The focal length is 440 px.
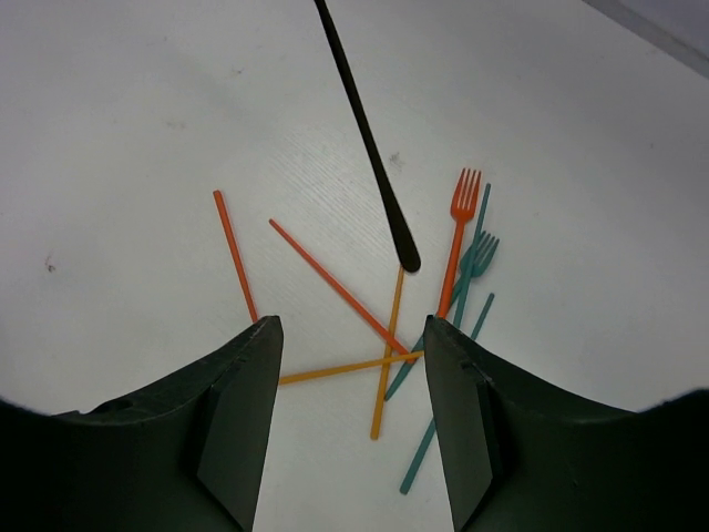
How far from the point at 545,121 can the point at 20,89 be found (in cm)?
55.1

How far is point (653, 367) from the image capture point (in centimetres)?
37.1

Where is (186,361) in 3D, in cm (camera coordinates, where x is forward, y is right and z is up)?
(40.0, -15.1, -9.0)

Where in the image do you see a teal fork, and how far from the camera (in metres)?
(480, 253), 0.394 metres

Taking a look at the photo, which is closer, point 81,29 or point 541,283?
point 541,283

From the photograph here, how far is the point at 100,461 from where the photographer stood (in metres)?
0.05

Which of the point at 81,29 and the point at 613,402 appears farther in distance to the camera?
the point at 81,29

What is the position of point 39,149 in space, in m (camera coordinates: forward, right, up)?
(0.452, -0.326, 0.121)

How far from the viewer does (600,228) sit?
1.300 ft

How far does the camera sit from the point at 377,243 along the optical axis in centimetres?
40.8

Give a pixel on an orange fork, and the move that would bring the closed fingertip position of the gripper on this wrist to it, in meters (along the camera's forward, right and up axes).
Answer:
(460, 216), offset (0.256, 0.102, 0.065)

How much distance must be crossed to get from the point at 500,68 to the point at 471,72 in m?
0.03

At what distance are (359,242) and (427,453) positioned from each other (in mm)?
195

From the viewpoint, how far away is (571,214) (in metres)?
0.40

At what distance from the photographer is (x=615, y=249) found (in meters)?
0.39

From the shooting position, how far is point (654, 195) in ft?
1.31

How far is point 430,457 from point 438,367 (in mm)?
287

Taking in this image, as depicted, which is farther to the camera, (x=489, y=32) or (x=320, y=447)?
(x=489, y=32)

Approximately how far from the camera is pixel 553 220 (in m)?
0.40
